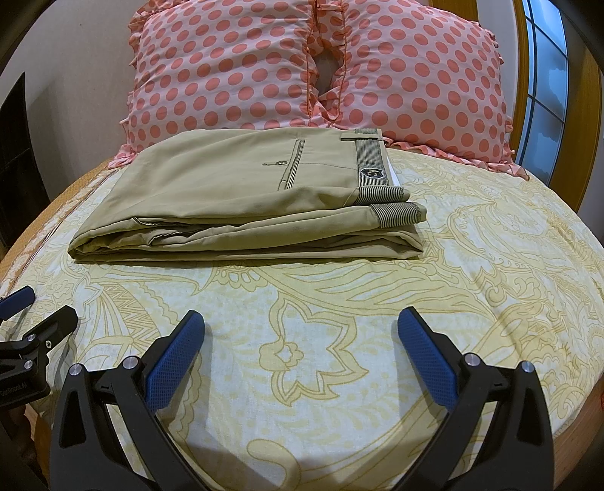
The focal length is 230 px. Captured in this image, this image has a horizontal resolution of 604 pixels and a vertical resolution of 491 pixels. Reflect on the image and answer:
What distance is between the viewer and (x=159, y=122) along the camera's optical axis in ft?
1.16

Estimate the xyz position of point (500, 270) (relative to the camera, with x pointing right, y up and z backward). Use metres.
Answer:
(0.154, -0.019, -0.130)

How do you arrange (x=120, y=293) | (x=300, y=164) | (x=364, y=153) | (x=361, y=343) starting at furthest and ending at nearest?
(x=364, y=153) > (x=300, y=164) > (x=120, y=293) > (x=361, y=343)

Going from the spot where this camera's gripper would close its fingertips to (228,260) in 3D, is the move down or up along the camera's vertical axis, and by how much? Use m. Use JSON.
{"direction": "up", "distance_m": 0.027}

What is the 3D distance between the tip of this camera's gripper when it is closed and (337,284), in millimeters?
25

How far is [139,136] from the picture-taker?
1.228ft

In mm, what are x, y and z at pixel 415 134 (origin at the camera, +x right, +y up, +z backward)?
(205, 201, -348)

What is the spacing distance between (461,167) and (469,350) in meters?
0.34

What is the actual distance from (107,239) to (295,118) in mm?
354

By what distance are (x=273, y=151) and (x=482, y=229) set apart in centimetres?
23.8

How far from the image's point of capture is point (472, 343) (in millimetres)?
94

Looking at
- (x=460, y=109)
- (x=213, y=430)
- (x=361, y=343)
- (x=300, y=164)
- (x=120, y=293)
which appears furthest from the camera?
(x=460, y=109)

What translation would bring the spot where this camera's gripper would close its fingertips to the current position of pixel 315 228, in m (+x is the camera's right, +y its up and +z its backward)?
(0.007, 0.048, -0.011)

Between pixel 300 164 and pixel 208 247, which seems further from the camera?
pixel 300 164

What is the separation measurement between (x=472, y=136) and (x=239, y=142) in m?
0.41

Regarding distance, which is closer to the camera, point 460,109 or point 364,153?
point 364,153

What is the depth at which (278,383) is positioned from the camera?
9.1 cm

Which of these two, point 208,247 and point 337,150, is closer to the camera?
point 208,247

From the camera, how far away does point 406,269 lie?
0.464 ft

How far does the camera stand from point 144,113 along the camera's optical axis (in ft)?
1.13

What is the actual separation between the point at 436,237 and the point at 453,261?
1.08 inches

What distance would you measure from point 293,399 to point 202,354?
1.98 inches

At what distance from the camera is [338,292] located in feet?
0.43

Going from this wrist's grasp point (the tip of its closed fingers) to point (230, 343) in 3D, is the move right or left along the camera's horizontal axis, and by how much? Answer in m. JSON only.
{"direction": "left", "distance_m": 0.037}

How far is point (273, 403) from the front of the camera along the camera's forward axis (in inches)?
3.30

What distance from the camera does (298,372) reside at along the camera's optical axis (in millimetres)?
96

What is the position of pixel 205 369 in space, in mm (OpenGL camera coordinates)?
(-46, -59, -95)
